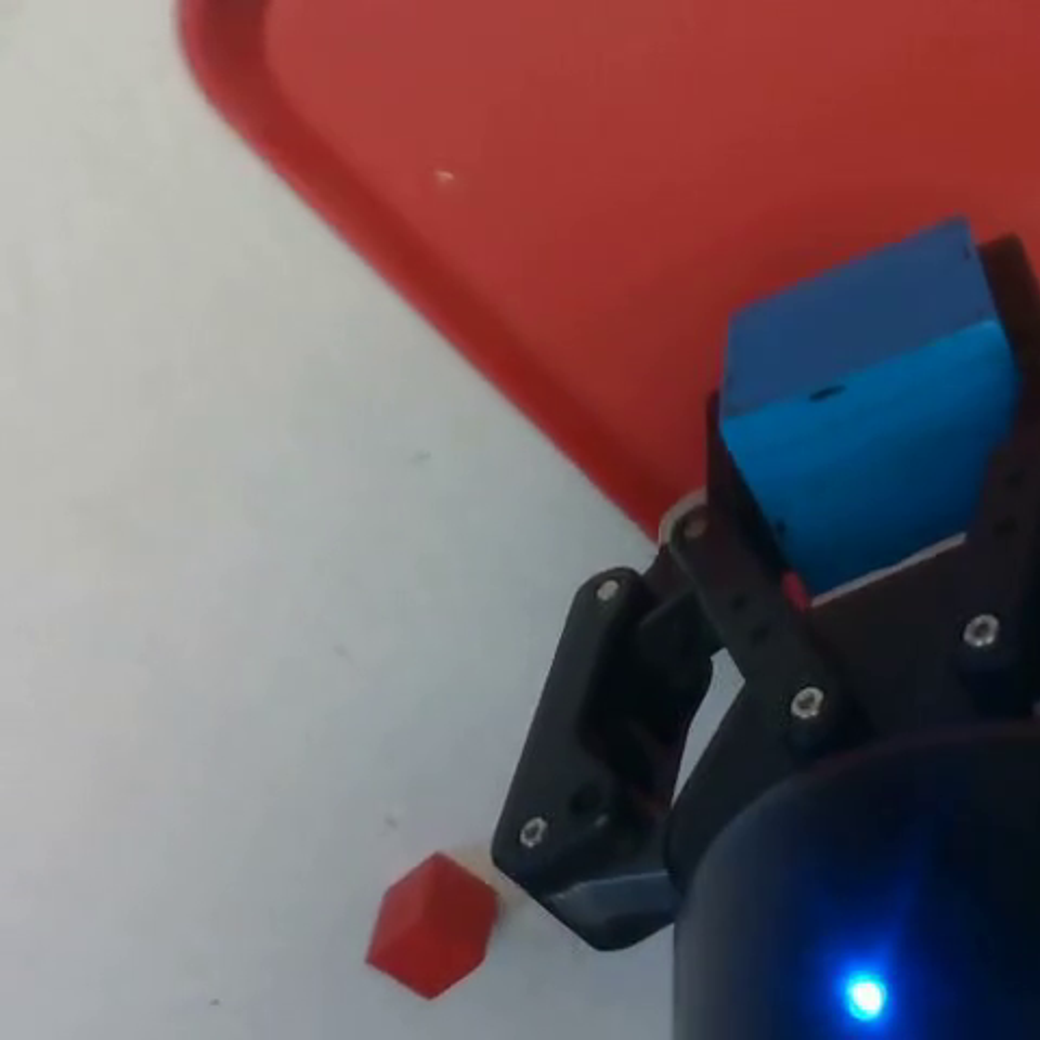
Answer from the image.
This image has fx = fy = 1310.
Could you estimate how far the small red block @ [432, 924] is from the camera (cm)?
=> Measured from the camera, the small red block @ [432, 924] is 42.4 cm away.
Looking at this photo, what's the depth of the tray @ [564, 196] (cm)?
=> The estimated depth of the tray @ [564, 196] from the camera is 32.9 cm.
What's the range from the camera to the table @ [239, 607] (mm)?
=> The distance from the camera to the table @ [239, 607] is 398 mm.
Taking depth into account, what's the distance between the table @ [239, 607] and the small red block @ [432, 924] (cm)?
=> The table @ [239, 607] and the small red block @ [432, 924] are 11.8 cm apart.
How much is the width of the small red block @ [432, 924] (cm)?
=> The real-world width of the small red block @ [432, 924] is close to 4.0 cm.
